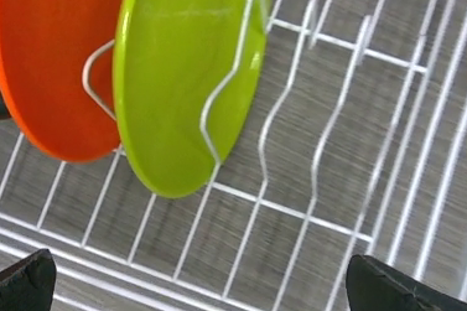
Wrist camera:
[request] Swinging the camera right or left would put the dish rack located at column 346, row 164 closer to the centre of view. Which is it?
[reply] right
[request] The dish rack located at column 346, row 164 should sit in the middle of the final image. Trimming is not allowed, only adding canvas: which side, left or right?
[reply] right
